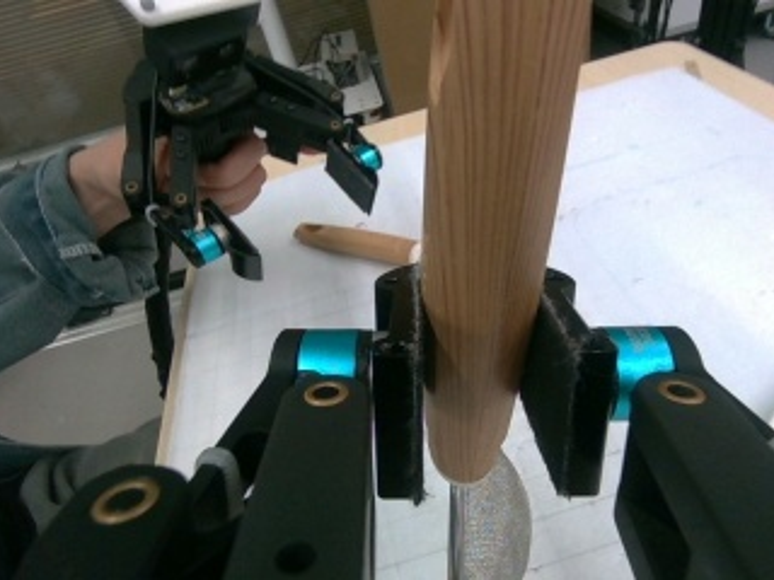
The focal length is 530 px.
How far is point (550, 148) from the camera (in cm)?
7.2
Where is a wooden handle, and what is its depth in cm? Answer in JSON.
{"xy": [511, 42], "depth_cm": 6.3}
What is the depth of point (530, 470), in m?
0.260
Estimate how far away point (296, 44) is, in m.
2.323
